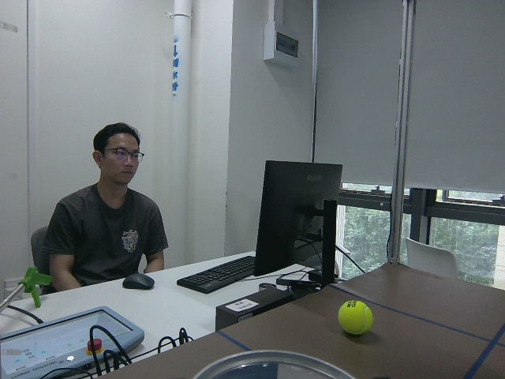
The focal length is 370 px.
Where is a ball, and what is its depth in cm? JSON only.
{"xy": [355, 313], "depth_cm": 73.6}
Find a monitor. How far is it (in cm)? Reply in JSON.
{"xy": [297, 228], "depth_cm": 110.5}
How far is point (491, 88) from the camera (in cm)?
216.7
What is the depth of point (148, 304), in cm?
108.7
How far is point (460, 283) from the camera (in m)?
1.09
